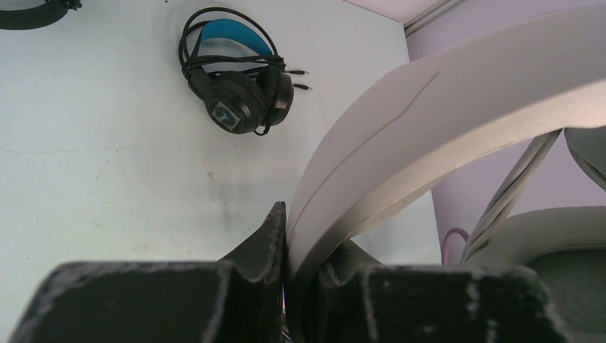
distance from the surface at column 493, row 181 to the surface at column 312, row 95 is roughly 495 millimetres
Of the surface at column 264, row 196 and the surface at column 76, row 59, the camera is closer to the surface at column 76, row 59.
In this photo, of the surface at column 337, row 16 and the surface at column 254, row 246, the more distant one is the surface at column 337, row 16.
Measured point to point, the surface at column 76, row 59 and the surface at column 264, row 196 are 345 millimetres apart.
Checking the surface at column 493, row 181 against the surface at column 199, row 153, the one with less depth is the surface at column 199, row 153.
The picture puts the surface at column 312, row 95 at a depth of 659 millimetres.
